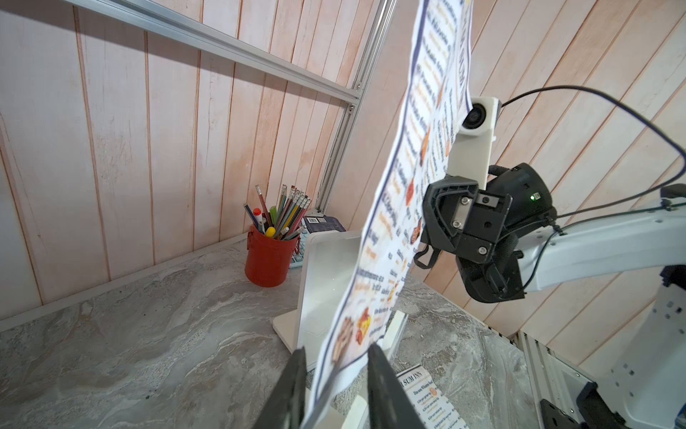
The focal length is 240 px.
Robot, how far are your fingertips from the pencil pot at column 267, row 256?
A) 96 mm
B) 194 mm
C) 389 mm

C)

